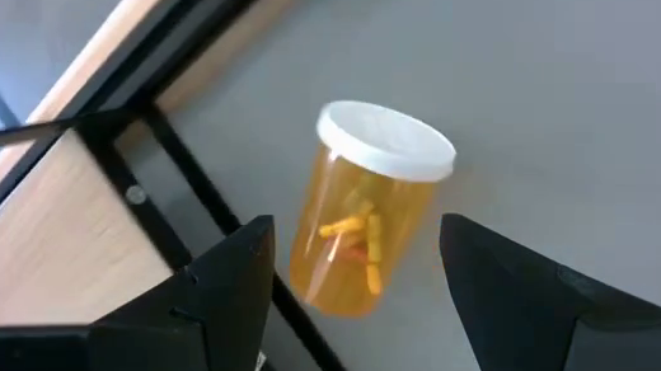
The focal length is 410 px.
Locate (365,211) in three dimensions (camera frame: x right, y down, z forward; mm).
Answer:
(10, 8, 125)

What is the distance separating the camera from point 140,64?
162 mm

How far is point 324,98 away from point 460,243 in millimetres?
83

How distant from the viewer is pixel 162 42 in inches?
6.13

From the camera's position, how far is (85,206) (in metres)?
0.156

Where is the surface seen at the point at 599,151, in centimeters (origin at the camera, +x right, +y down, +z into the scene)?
(8.6, -1.1, 13.2)

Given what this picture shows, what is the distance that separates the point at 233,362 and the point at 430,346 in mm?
124

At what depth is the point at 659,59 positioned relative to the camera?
118 millimetres

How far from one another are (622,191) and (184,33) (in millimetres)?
160

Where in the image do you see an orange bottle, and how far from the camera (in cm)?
[366,210], 12.4 cm

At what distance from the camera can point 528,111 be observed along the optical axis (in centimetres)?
13.4

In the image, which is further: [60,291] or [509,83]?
[60,291]

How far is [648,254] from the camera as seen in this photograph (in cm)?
13.7

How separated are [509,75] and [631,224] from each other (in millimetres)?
63

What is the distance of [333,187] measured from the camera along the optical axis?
0.409ft

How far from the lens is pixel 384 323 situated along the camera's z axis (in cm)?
18.0

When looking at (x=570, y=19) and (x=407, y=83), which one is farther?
(x=407, y=83)

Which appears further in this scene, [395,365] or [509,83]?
[395,365]
